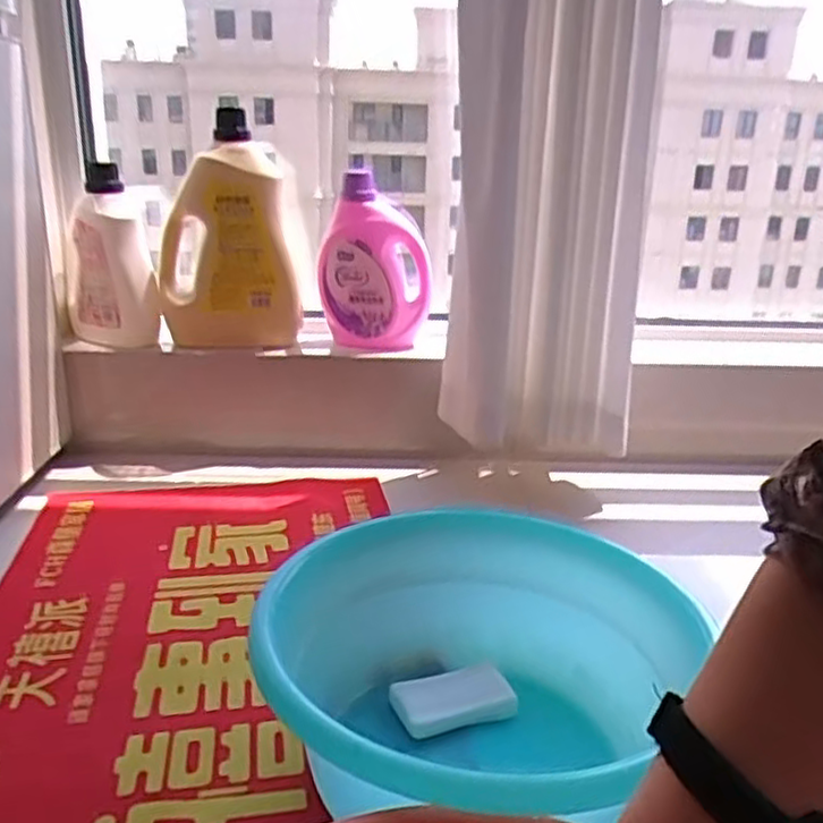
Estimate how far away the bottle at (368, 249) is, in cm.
135.4
